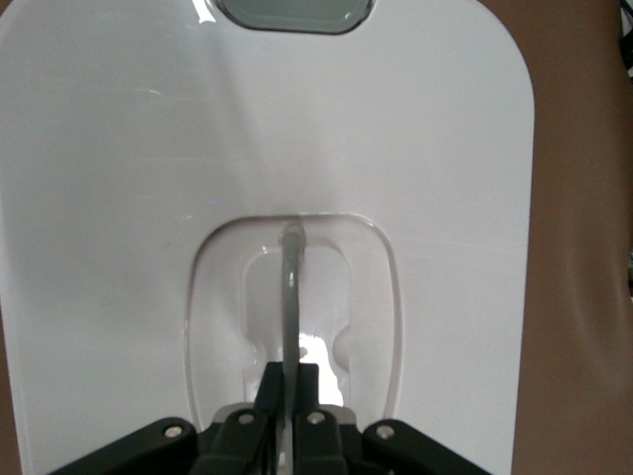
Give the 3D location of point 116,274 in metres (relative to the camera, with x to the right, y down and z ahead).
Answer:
(-0.082, 0.015, 0.170)

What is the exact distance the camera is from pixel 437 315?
0.199 m

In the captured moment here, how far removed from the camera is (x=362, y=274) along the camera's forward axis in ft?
0.628

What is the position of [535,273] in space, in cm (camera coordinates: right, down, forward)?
(27.8, 4.6, 52.3)

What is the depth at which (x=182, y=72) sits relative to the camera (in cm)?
16.0

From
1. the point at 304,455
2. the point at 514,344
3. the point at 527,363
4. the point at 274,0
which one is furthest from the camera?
the point at 527,363

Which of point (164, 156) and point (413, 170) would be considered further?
point (413, 170)

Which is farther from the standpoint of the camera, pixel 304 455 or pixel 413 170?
pixel 413 170

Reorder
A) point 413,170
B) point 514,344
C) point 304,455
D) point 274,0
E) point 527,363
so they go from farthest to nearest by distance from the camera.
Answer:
point 527,363 > point 514,344 > point 413,170 > point 274,0 > point 304,455

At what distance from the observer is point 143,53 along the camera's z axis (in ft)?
0.512

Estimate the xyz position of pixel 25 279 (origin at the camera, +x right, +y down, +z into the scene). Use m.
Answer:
(-0.114, 0.017, 0.162)

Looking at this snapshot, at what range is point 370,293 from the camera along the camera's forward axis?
193 millimetres

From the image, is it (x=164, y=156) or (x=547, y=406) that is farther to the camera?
(x=547, y=406)

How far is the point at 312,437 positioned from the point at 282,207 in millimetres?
98

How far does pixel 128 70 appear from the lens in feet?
0.514

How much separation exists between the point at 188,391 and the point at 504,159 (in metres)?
0.178

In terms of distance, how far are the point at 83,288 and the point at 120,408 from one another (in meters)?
0.055

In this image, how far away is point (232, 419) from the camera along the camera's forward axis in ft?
0.387

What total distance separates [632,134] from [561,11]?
175 mm

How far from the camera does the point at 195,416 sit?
0.602 ft

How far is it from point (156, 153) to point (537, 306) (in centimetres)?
52.0

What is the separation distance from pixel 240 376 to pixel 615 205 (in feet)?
1.779

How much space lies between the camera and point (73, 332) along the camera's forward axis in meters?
0.169
